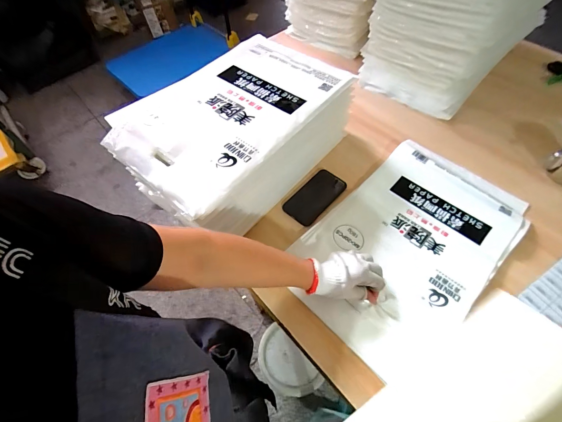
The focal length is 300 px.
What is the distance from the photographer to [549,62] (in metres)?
0.891

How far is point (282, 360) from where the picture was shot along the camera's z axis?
1032mm

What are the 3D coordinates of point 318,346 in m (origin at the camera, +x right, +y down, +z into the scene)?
(0.064, 0.233, 0.508)

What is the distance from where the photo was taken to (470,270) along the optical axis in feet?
1.832

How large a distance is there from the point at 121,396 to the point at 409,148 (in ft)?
2.381

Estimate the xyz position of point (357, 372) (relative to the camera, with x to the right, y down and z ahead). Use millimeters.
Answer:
(124, 260, 478)

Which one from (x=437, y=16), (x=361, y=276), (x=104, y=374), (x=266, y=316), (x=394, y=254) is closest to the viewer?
(x=104, y=374)

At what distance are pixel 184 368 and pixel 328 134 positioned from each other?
594 mm

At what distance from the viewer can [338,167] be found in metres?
0.711

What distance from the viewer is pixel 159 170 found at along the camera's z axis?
0.522m

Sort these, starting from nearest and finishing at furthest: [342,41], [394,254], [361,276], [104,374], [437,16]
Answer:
[104,374], [361,276], [394,254], [437,16], [342,41]

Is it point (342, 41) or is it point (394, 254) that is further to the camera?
point (342, 41)

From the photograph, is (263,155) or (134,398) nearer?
(134,398)

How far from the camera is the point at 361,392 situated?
0.459 meters

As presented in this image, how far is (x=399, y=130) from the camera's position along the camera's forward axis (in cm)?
78.6

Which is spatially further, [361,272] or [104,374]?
[361,272]

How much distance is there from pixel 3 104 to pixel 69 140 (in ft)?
1.325

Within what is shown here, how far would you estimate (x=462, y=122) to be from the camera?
79.0cm

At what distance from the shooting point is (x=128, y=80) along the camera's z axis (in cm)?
206.5

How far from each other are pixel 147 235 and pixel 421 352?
1.441 ft

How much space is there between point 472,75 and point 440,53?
9.3cm

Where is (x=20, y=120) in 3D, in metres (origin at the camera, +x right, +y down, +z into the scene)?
(-1.740, -0.606, 1.977)

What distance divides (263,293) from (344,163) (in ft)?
1.208
